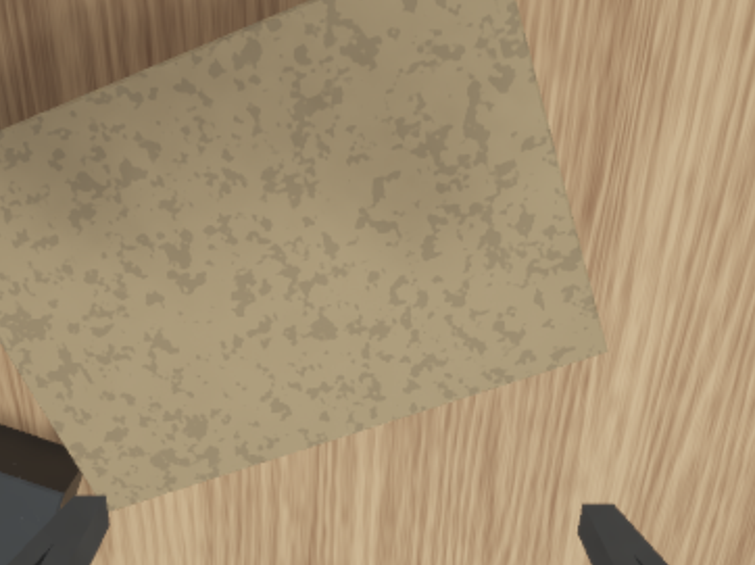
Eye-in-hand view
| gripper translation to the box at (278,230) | left by 1 in, then up by 1 in, then forward by 3 in |
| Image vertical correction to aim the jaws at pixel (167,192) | up |
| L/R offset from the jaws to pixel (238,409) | left by 1 in |
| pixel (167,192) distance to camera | 6 in |
